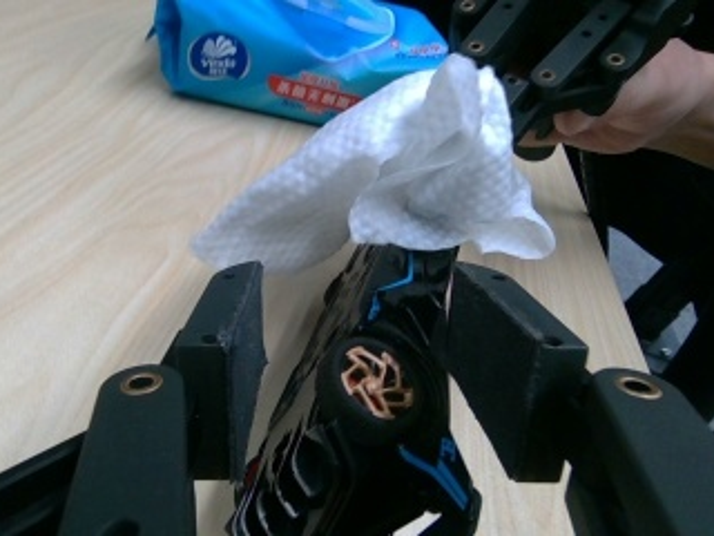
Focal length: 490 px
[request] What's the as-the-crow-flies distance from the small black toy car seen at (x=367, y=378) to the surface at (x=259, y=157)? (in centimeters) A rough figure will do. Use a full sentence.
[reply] distance from the small black toy car seen at (x=367, y=378) to the surface at (x=259, y=157) is roughly 22cm
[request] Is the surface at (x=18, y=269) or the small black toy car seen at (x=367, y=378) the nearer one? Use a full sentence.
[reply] Comparing the surface at (x=18, y=269) with the small black toy car seen at (x=367, y=378), the nearer to the camera is the small black toy car seen at (x=367, y=378).
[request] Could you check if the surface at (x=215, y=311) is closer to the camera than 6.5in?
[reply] Yes
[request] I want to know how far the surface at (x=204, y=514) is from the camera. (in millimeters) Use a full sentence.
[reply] Along the camera's viewing axis, the surface at (x=204, y=514) is 127mm out.
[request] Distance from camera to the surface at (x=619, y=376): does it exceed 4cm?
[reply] Yes
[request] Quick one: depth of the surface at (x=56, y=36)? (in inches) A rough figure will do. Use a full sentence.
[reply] The surface at (x=56, y=36) sits 12in from the camera.
